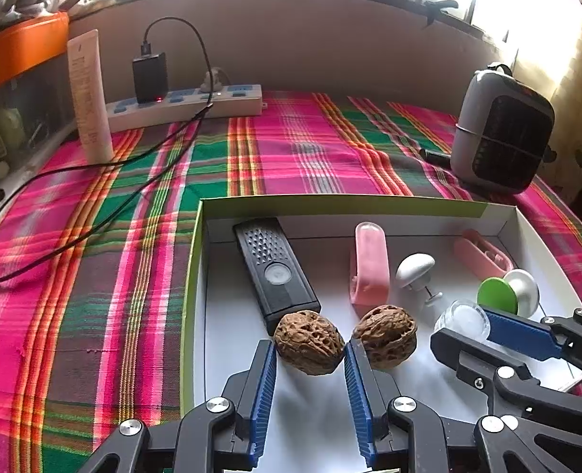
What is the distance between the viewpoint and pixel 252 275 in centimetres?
13.9

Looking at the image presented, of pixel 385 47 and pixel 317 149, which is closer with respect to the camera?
pixel 317 149

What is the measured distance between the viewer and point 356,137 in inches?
12.92

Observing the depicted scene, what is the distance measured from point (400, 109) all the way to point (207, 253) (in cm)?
43.4

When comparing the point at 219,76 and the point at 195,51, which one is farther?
the point at 195,51

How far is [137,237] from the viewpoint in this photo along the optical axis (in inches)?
7.33

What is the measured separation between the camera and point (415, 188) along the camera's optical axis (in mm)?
253

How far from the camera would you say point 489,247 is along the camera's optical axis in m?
0.18

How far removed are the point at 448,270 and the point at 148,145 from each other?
315 millimetres

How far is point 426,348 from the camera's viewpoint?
137mm

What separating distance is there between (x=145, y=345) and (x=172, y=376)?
0.02 metres

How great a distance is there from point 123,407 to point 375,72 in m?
0.60

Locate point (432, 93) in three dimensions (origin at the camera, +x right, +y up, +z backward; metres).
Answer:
(0.290, 0.314, -0.520)

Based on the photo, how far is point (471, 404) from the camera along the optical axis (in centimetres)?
11.2

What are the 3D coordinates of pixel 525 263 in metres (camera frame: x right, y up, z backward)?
(0.185, -0.015, -0.179)

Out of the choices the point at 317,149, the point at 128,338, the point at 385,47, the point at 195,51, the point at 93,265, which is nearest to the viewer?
the point at 128,338

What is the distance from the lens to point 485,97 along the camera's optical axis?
21.3cm

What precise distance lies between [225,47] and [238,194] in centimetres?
35.8

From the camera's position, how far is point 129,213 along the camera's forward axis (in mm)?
203

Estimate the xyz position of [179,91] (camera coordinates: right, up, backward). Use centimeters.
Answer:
(-15.8, 20.9, -36.2)

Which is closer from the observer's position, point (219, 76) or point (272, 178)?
point (272, 178)

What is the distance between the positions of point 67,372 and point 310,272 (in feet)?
0.50

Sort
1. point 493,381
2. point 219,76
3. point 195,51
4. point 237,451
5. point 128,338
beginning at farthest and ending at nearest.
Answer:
point 195,51
point 219,76
point 128,338
point 493,381
point 237,451
